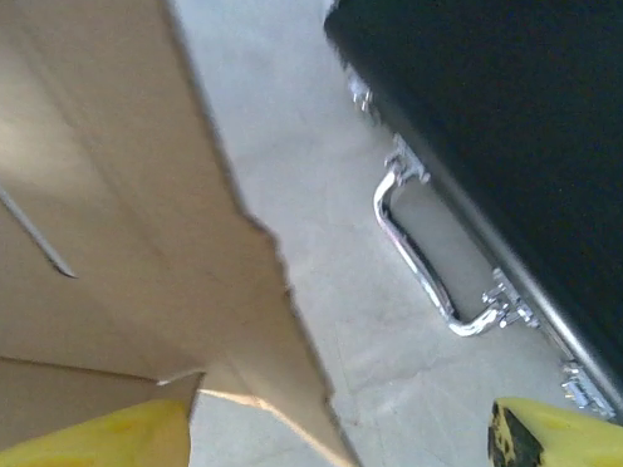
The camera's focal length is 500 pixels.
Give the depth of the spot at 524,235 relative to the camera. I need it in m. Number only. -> 0.217
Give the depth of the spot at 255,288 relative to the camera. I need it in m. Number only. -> 0.081
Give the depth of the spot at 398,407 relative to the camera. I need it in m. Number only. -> 0.273
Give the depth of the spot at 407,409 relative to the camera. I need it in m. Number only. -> 0.271
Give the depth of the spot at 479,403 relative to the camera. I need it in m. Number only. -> 0.260
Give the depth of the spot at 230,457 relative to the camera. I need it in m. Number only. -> 0.297
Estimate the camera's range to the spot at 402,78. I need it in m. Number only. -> 0.253
